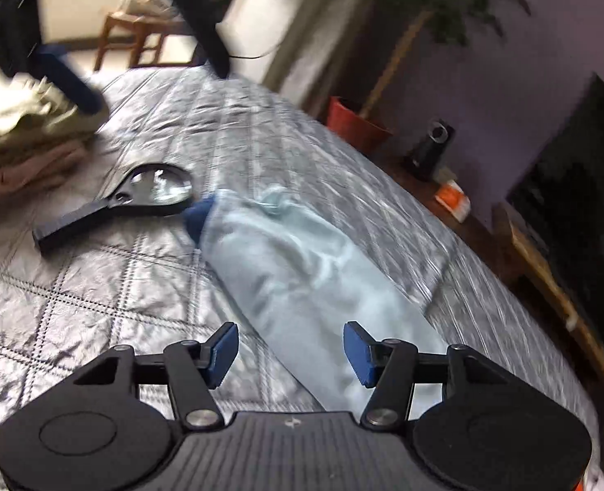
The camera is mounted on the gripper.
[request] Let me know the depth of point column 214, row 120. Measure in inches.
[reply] 15.3 in or so.
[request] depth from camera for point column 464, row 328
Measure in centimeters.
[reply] The camera is 31.0 cm from point column 464, row 328.
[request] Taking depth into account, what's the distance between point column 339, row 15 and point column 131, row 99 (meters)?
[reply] Best guess: 0.942 m.
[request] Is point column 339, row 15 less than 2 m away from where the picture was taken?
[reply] Yes
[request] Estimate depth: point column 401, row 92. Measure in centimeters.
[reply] Roughly 113.7 cm from the viewpoint.
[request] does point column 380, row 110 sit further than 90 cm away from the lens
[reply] Yes
